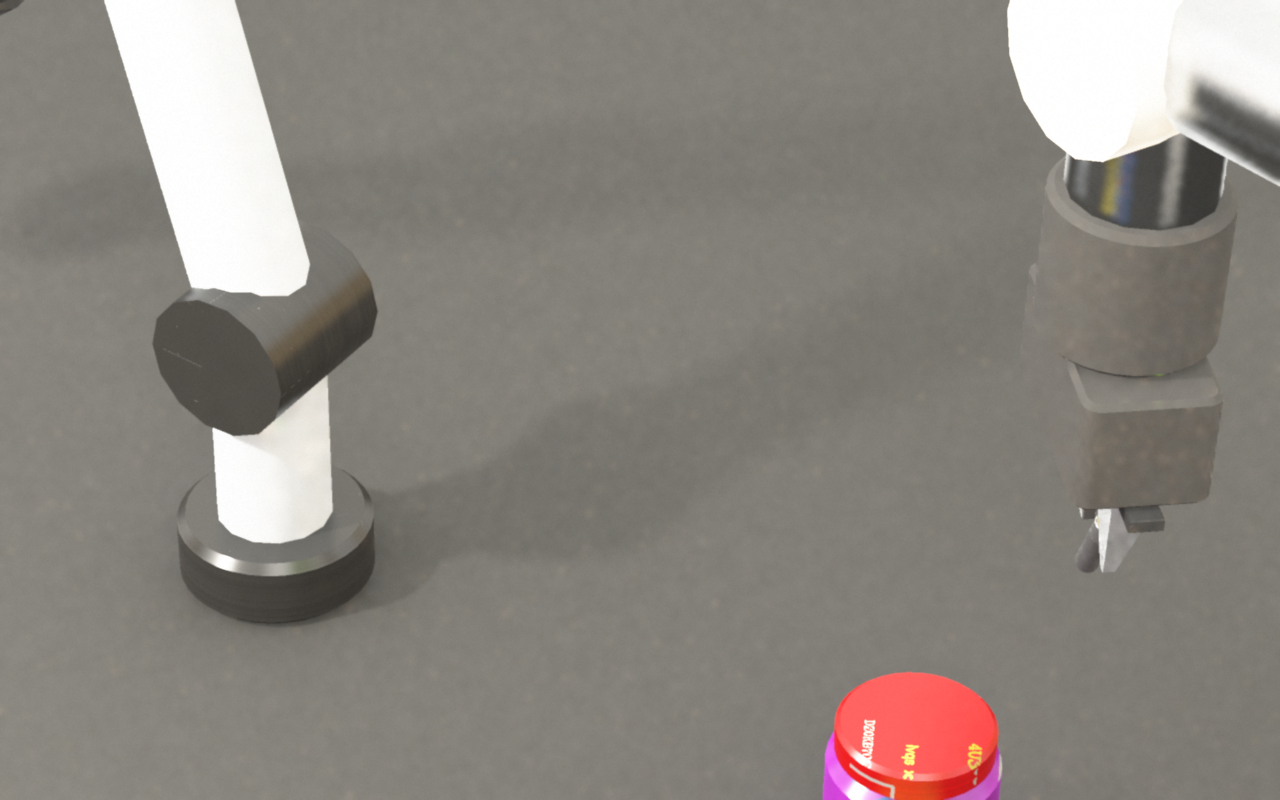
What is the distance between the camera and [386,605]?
5.474 feet

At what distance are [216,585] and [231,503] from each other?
0.126ft

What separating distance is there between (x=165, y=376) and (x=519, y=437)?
230 millimetres

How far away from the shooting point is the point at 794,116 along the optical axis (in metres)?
2.022

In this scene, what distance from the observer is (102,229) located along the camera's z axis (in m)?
1.917

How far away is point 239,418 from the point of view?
1.592 m

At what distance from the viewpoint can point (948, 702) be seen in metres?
1.463

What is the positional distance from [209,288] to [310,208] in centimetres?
36.5

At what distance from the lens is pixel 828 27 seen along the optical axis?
6.896 feet

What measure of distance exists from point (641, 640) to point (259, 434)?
198 mm

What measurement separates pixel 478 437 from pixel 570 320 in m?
0.110

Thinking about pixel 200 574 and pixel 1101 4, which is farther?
pixel 200 574

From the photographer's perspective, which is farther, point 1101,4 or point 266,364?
point 266,364

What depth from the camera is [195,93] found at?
1.529 metres

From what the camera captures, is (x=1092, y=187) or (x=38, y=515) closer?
(x=1092, y=187)

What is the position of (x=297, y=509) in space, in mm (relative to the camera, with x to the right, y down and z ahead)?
(-155, 49, 1641)

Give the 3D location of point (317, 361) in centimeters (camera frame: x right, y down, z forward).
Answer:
(-14.1, -1.7, 158.9)

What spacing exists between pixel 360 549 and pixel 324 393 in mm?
80

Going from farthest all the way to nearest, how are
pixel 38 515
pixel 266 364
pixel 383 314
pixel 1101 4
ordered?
pixel 383 314, pixel 38 515, pixel 266 364, pixel 1101 4

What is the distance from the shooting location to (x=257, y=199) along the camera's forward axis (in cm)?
155.8

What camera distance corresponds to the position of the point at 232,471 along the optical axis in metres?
1.631

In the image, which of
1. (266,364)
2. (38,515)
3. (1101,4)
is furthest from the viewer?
(38,515)

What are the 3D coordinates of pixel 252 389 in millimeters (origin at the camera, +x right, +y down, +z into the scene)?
(-168, -5, 1578)
